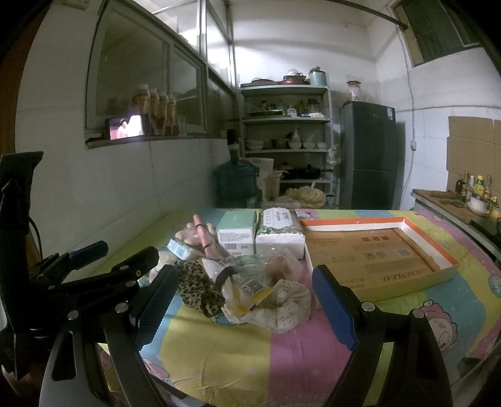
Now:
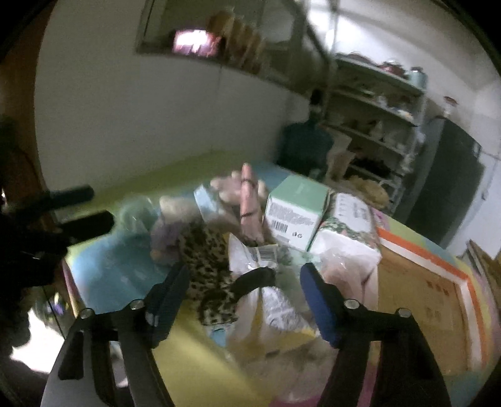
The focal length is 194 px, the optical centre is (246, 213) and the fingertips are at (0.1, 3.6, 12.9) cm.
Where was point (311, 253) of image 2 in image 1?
[257, 254]
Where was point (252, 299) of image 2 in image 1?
[227, 283]
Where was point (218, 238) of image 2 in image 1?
[195, 265]
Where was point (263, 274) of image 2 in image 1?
[229, 269]
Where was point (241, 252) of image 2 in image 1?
[212, 264]
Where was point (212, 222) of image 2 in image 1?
[187, 258]
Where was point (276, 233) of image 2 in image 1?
[230, 251]
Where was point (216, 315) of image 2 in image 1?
[213, 306]
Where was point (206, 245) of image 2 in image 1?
[190, 271]
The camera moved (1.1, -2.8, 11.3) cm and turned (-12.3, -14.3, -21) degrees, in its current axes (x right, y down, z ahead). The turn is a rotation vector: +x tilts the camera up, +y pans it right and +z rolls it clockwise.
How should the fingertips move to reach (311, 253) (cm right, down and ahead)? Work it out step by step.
Match in image 1: (257, 254)
Lens distortion: small
Corrected for the turn = (257, 254) rotated by (12.3, 14.3, 21) degrees = (297, 223)
Shift in y = 223 - 253 = -30 px
Pixels from centre = 223 - 213 = 10 px
Depth = (focal length · move down - pixels from centre · move ahead) / shift = (194 · (-2.8) - 10 · 11.3) / (-30) = (-543.2 - 113) / (-30) = -656.2 / (-30) = 21.9 cm
Right of the camera ≈ 7.7 cm
Down from the camera ≈ 4.7 cm
Offset = (right, down, depth) - fingertips = (7.7, 4.7, 21.9) - (0.1, 3.6, 12.9) = (7.6, 1.1, 9.0) cm
Would the fingertips close on that exact spot? no
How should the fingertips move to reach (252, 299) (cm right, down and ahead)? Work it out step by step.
Match in image 1: (227, 283)
Lens distortion: small
Corrected for the turn = (227, 283) rotated by (12.3, 14.3, 21) degrees = (259, 237)
Shift in y = 237 - 299 = -62 px
Pixels from centre = 237 - 213 = 24 px
Depth = (focal length · move down - pixels from centre · move ahead) / shift = (194 · (-2.8) - 24 · 11.3) / (-62) = (-543.2 - 271.2) / (-62) = -814.4 / (-62) = 13.1 cm
Right of the camera ≈ 0.4 cm
Down from the camera ≈ 6.2 cm
Offset = (right, down, depth) - fingertips = (0.4, 6.2, 13.1) - (0.1, 3.6, 12.9) = (0.3, 2.6, 0.2) cm
Would the fingertips close on that exact spot? no
